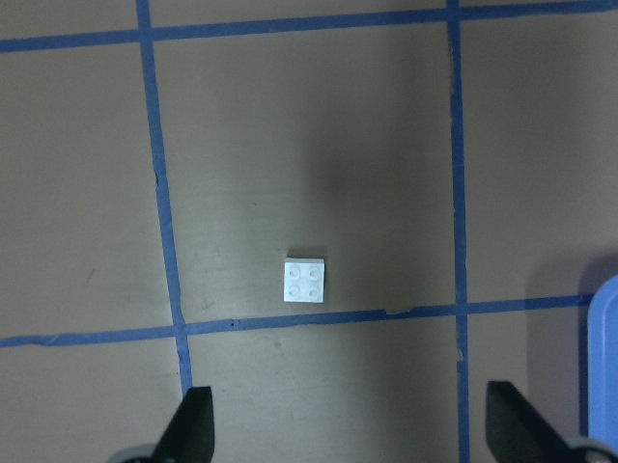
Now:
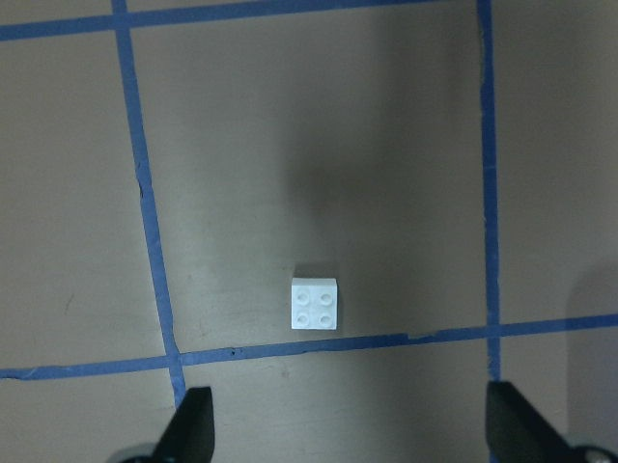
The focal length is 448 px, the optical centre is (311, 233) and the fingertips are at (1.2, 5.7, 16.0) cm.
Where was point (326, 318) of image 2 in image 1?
[314, 292]
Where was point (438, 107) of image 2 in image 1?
[414, 113]
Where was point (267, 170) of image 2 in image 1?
[267, 164]
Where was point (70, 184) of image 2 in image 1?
[95, 173]
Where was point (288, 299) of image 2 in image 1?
[282, 276]
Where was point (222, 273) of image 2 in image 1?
[225, 252]
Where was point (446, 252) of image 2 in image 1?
[421, 238]
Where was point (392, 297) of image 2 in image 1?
[373, 276]
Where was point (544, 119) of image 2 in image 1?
[504, 125]
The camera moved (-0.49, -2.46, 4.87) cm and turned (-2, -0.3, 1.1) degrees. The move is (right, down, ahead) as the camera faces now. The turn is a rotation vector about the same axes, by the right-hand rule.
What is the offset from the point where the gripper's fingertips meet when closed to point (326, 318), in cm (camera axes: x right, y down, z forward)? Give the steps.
In image 1: (314, 292)
Lens distortion: small
With the camera's turn undone = (314, 292) rotated by (2, 0.3, -1.1) degrees = (317, 276)
Shift in y = 276 - 318 = -42 px
Pixels from centre = 276 - 233 = 43 px
Depth = (focal length * move down - pixels from centre * move ahead) / shift = (448 * (-2.46) - 43 * 4.87) / (-42) = (-1102.08 - 209.41) / (-42) = -1311.49 / (-42) = 31.2 cm
Right of the camera = (x - centre x) * depth / focal length = (326 - 311) * 31.2 / 448 = 1.0 cm
Down from the camera = (y - centre y) * depth / focal length = (318 - 233) * 31.2 / 448 = 5.9 cm
From the fingertips = (right, down, depth) - fingertips = (1.0, 5.9, 31.2) - (1.2, 5.7, 16.0) = (-0.2, 0.2, 15.2) cm
Would closing now pinch that exact spot? no
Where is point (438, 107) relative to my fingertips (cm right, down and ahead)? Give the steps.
In image 1: (414, 113)
Lens distortion: small
With the camera's turn undone = (414, 113) rotated by (2, 0.3, -1.1) degrees = (415, 94)
Shift in x = 415 - 438 = -23 px
Pixels from centre = 415 - 311 = 104 px
Depth = (focal length * move right - pixels from centre * move ahead) / shift = (448 * (-0.49) - 104 * 4.87) / (-23) = (-219.52 - 506.48) / (-23) = -726 / (-23) = 31.6 cm
Right of the camera = (x - centre x) * depth / focal length = (438 - 311) * 31.6 / 448 = 9.0 cm
Down from the camera = (y - centre y) * depth / focal length = (107 - 233) * 31.6 / 448 = -8.9 cm
From the fingertips = (right, down, depth) - fingertips = (9.0, -8.9, 31.6) - (1.2, 5.7, 16.0) = (7.8, -14.6, 15.6) cm
Would closing now pinch that exact spot? no
